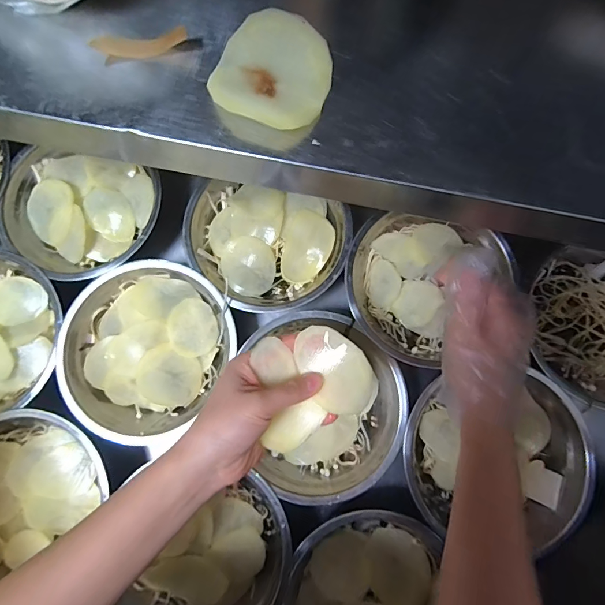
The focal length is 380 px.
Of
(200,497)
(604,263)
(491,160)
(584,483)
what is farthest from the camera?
(604,263)

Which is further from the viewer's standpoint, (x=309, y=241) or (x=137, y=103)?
(x=309, y=241)

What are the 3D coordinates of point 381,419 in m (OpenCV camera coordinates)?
(0.089, 0.130, 0.446)

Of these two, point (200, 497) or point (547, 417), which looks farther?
point (547, 417)

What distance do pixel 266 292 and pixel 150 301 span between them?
0.135 meters

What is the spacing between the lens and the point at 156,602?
43.3 cm

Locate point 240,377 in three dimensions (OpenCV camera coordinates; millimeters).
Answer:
(-50, 58, 309)

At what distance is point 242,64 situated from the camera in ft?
0.676

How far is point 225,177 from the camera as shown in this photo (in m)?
0.467

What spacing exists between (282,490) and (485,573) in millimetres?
195

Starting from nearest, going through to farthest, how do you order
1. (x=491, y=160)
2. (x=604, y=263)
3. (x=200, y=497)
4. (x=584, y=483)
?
(x=491, y=160) → (x=200, y=497) → (x=584, y=483) → (x=604, y=263)

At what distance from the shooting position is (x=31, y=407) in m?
0.424

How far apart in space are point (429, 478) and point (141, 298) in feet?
1.267

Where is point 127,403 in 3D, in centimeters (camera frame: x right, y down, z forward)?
(-20.3, 11.5, 45.2)

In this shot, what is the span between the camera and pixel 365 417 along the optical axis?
1.495ft

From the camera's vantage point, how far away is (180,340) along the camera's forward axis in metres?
0.443

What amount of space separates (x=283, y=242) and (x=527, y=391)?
32.5 centimetres

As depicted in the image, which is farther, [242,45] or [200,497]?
[200,497]

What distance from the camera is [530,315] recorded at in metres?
0.308

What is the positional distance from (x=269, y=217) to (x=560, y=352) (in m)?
0.388

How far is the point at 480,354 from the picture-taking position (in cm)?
29.6

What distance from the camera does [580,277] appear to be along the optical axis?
45.3cm

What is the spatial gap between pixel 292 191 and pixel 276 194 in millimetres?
21
